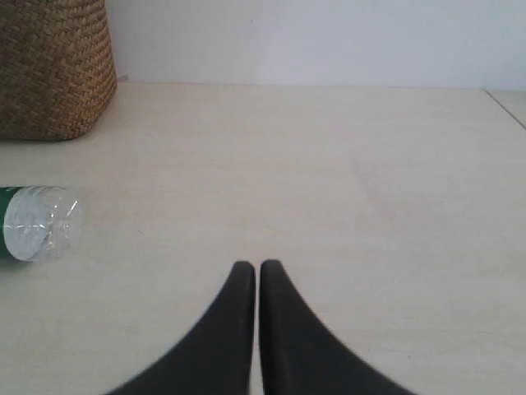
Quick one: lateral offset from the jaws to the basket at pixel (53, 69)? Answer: left by 22.6 centimeters
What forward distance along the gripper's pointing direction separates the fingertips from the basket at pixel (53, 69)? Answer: 36.9 centimeters
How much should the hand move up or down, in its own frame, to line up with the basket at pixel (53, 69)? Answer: up by 2.9 centimeters
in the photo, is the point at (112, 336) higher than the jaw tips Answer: no
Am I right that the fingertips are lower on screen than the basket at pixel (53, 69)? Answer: yes
